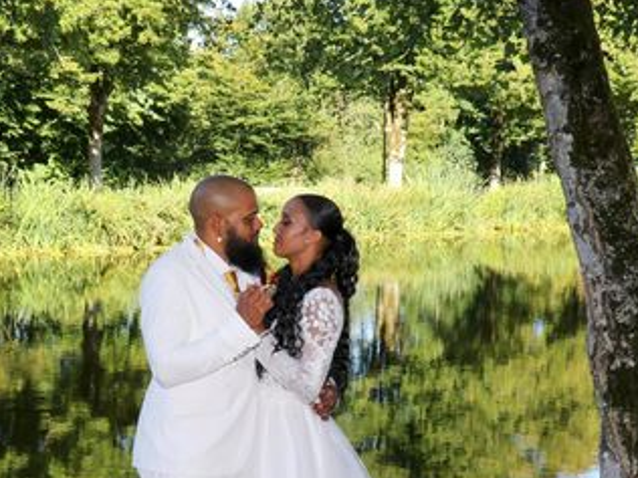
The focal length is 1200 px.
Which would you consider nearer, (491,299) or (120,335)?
(120,335)

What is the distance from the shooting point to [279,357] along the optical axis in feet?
16.4

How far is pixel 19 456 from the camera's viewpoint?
14150 mm

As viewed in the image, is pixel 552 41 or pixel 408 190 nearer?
pixel 552 41

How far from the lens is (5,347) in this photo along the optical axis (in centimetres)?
2160

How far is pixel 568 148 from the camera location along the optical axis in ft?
20.2

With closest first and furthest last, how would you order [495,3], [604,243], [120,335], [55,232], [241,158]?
1. [604,243]
2. [495,3]
3. [120,335]
4. [55,232]
5. [241,158]

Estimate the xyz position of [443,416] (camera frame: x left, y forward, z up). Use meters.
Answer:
(-1.76, 17.18, -2.53)

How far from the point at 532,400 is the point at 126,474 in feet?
23.7

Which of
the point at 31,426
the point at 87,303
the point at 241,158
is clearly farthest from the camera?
the point at 241,158

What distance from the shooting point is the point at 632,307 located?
608 cm

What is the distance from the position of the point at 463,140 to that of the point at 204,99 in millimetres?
15045

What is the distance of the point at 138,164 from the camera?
181 ft

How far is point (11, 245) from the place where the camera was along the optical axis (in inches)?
1427

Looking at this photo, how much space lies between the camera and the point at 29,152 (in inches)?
1972

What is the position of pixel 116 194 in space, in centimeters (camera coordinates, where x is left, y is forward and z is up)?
(660, 3894, 145)

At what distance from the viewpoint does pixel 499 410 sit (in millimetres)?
17697

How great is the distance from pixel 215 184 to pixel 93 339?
60.1 feet

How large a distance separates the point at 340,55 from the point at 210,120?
46764 millimetres

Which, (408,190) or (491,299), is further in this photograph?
(408,190)

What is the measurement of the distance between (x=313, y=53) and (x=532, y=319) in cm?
1515

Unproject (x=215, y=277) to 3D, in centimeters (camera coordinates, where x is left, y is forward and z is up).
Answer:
(43, 492, -16)

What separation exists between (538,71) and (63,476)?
8884 millimetres
